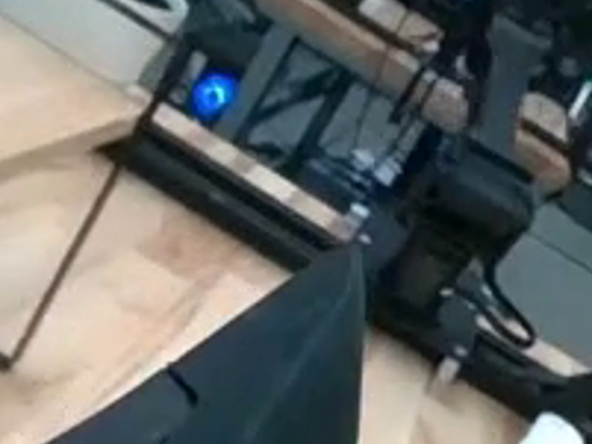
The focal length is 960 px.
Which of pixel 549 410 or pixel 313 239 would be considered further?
pixel 313 239

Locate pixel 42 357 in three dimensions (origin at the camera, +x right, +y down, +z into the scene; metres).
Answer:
(-0.125, 0.066, 0.511)

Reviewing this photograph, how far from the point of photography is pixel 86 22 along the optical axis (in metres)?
0.64

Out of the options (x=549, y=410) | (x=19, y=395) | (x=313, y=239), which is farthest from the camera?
(x=313, y=239)

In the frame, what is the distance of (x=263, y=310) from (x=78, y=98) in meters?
0.33

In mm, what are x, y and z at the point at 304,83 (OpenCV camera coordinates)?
(30, -378, 2590)

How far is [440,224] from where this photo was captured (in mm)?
748

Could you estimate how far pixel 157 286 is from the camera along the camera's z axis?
0.63m

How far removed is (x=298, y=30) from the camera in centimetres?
231.4

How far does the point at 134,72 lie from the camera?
679 millimetres

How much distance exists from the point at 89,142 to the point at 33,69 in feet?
0.14

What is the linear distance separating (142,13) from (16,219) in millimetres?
157

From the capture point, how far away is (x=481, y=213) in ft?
2.35

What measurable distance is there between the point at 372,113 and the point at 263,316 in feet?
8.41

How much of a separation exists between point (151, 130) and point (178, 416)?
75.2 cm

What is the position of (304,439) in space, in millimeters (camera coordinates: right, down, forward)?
(1, 17, 79)

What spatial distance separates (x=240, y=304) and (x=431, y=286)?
0.17m

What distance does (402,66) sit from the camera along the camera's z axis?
2292mm

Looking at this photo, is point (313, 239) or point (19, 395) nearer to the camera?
point (19, 395)

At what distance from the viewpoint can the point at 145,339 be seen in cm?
57.4

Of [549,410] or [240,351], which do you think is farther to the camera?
[549,410]

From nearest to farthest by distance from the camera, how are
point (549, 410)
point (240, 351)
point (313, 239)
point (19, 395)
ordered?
point (240, 351), point (19, 395), point (549, 410), point (313, 239)

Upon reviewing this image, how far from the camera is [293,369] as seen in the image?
76mm
